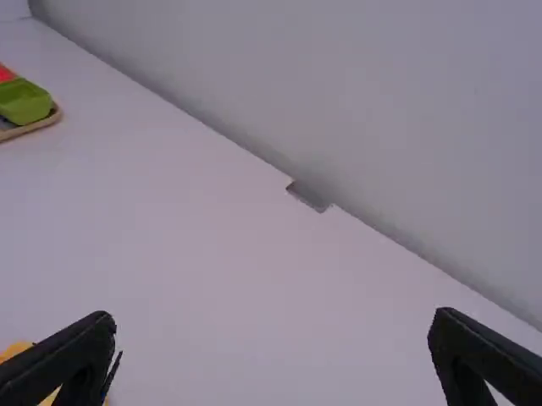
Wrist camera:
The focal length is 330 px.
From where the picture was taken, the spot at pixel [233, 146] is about 53.4 cm away.
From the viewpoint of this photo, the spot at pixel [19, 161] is 42.6 cm away.
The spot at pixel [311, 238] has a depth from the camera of 42.6 cm.
